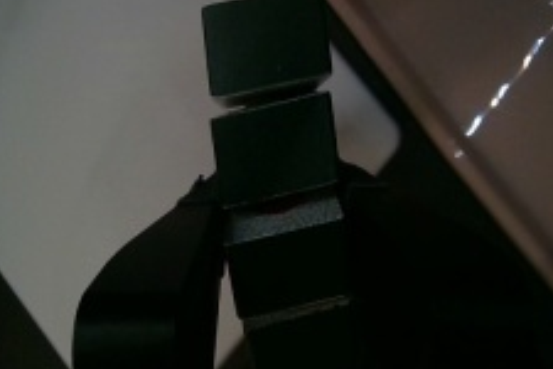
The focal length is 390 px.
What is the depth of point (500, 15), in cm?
19.7
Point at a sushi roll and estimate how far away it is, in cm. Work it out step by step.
Location: (271, 116)
Opposite edges: (217, 162), (335, 138)
Apparent size = √((335 − 217)² + (162 − 138)²) = 120 px
Real size ≈ 3.1 cm
Depth = focal length × real size ÷ apparent size = 390 × 3.1 ÷ 120 = 10.1 cm
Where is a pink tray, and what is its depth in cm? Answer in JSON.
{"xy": [470, 57], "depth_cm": 20.4}
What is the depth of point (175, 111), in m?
0.256
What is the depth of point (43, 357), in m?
0.306
